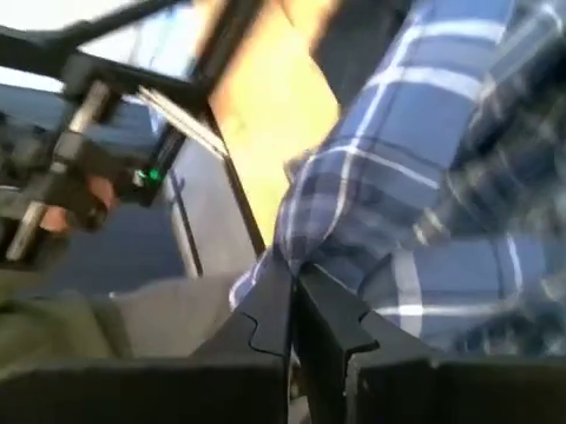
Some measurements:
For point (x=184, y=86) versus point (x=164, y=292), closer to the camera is point (x=184, y=86).
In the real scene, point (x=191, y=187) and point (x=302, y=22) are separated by 204 cm, point to point.
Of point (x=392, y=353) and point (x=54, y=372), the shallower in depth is point (x=54, y=372).
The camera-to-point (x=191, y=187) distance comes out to 239 cm.
